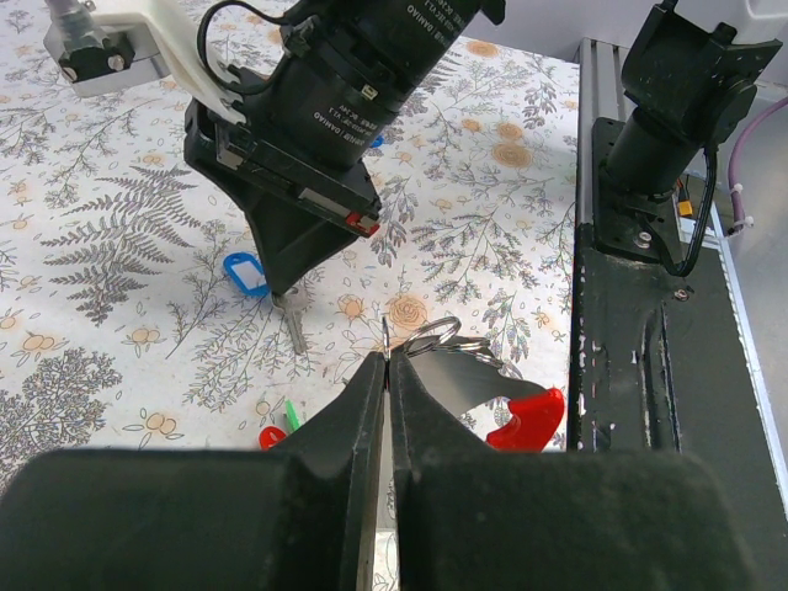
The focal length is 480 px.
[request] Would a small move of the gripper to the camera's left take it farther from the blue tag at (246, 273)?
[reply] no
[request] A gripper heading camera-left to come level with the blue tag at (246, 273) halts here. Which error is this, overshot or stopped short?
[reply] stopped short
